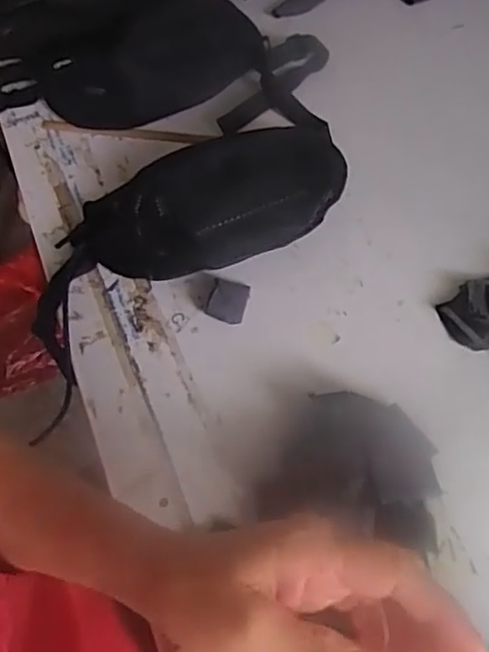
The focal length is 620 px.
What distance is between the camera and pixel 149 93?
0.768 metres

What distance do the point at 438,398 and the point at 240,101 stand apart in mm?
439

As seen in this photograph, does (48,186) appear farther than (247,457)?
Yes

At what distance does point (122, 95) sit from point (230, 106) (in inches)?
5.83

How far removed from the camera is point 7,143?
756mm

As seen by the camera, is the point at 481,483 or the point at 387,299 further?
the point at 387,299

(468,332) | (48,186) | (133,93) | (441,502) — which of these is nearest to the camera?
(441,502)

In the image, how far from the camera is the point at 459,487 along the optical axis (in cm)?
49.2

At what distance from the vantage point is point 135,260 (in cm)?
61.3

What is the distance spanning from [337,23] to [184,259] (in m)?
0.474

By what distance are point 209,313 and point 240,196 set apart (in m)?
0.116

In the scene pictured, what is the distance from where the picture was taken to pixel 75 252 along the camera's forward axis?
629 mm

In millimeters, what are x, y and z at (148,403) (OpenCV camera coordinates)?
(-84, 65, 553)

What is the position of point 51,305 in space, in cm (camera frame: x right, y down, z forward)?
(-19.2, -2.2, 61.4)

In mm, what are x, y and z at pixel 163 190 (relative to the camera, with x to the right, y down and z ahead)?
(-82, -139, 609)

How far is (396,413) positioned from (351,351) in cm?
6.9

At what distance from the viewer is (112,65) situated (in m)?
0.740

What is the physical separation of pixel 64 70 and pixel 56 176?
17.4 cm

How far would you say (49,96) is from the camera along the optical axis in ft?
2.643

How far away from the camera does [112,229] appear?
0.627 metres

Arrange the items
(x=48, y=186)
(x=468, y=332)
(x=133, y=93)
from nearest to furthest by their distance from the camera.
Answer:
(x=468, y=332)
(x=48, y=186)
(x=133, y=93)

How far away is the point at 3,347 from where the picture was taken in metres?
1.413

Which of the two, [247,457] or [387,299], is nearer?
[247,457]
